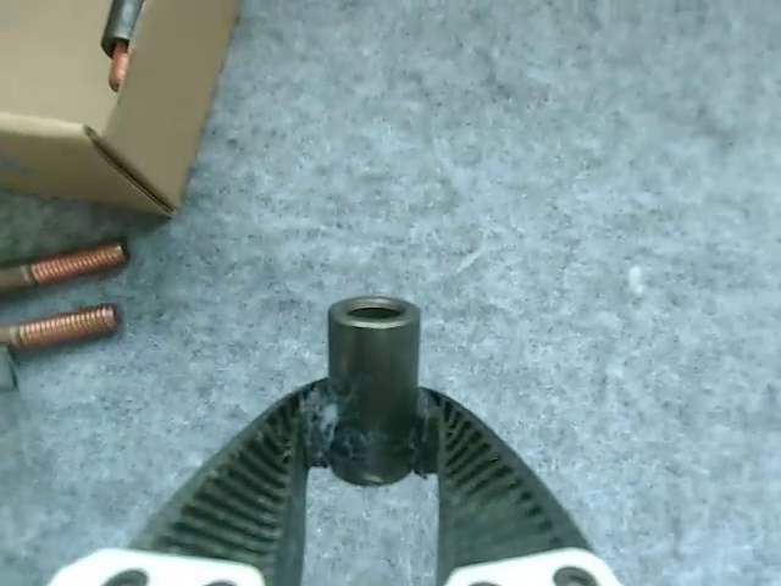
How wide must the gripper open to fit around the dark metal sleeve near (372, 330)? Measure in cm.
1.7

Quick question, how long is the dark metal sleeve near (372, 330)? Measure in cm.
3.7

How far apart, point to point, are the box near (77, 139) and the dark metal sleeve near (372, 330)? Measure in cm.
9.8

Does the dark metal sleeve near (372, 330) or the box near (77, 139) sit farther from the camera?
box

